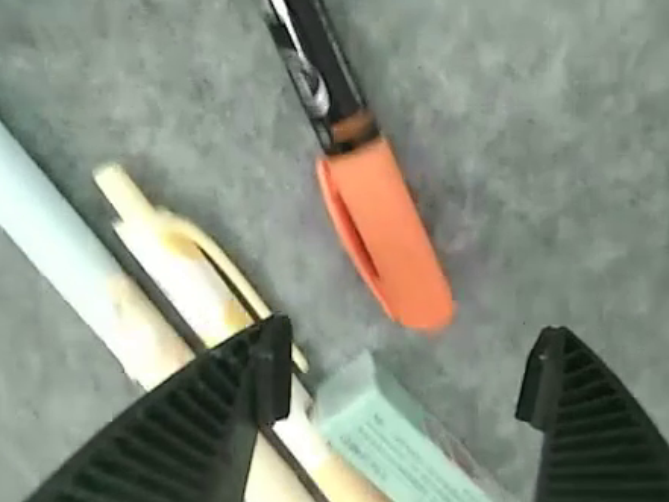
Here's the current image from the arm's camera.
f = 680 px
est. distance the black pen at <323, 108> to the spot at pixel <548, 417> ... 6.3 centimeters.
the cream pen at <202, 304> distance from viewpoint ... 13.3 centimeters.
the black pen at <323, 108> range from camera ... 12.0 centimeters.
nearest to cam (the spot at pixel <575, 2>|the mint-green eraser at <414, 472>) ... The spot at pixel <575, 2>.
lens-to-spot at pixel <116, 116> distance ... 13.0 centimeters.
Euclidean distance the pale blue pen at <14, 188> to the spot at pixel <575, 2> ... 10.7 centimeters.
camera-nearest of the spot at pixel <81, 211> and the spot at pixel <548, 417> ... The spot at pixel <548, 417>.
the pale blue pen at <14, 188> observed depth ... 12.5 centimeters.
